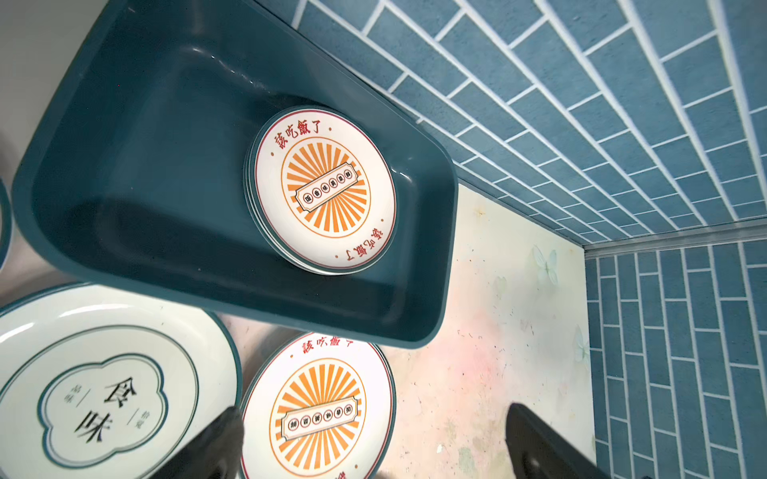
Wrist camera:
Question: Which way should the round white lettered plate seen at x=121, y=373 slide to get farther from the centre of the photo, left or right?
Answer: left

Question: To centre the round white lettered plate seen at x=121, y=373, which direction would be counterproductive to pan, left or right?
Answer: right

